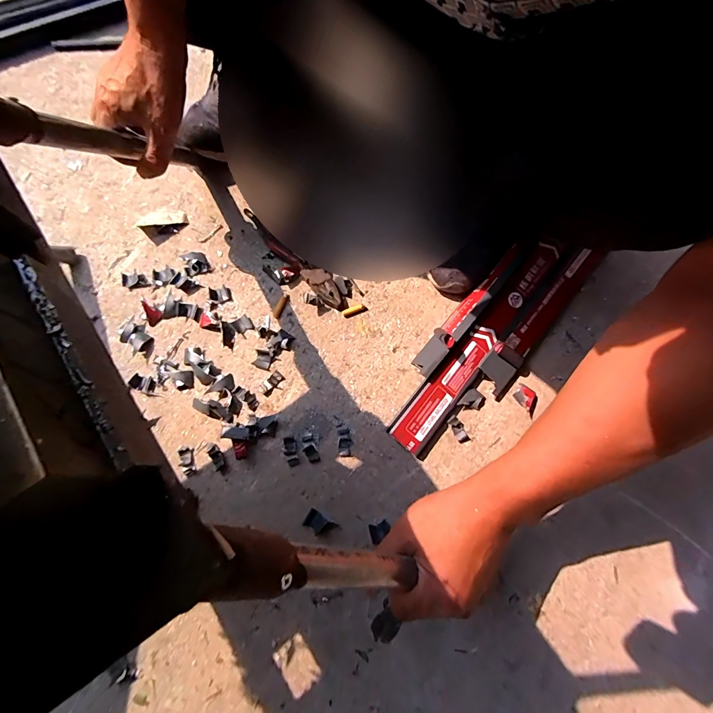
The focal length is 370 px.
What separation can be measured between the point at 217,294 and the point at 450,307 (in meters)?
0.33

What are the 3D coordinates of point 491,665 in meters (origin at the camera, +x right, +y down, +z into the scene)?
(0.145, 0.332, 0.402)

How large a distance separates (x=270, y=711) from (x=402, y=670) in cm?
14.5

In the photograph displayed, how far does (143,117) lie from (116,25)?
0.47 metres

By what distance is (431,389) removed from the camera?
470 millimetres

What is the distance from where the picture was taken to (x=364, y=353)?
512 millimetres

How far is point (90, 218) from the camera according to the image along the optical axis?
55.9 cm

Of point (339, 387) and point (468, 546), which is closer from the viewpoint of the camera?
point (468, 546)

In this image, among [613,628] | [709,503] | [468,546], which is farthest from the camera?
[709,503]

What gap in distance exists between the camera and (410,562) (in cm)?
30.4

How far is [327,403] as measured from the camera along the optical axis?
0.49 metres

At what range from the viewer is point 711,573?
1.392 feet

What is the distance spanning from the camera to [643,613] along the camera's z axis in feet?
1.37

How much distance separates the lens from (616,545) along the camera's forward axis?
1.451 ft

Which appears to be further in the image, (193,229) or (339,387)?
(193,229)

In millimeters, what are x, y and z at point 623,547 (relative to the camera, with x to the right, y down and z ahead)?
(313, 225, 440)

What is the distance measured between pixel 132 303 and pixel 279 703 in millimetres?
515

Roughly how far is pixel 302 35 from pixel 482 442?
1.937ft

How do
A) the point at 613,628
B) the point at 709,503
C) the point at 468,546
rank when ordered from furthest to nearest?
the point at 709,503 → the point at 613,628 → the point at 468,546

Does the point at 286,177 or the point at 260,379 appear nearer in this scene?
the point at 260,379

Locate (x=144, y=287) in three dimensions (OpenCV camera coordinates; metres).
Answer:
(-0.301, -0.098, 0.532)

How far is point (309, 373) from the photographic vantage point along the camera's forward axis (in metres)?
0.50

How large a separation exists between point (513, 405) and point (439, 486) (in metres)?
0.14
